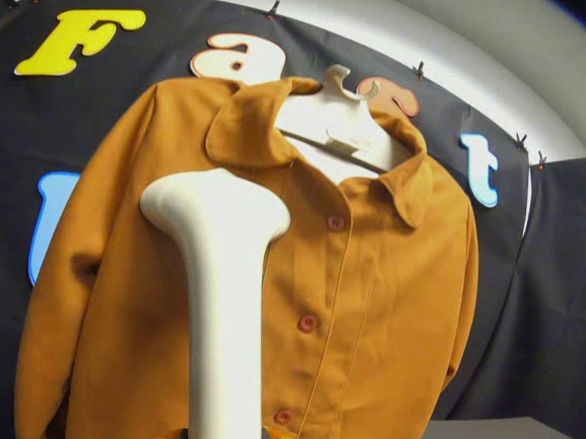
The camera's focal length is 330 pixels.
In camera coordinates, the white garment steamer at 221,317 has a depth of 4.7 in.
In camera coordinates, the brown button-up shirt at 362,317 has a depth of 10.9 in.
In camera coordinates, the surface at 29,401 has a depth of 6.5 in.
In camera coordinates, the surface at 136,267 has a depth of 8.8 in.
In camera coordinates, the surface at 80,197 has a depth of 8.9 in.
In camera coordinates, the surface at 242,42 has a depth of 29.6 in.
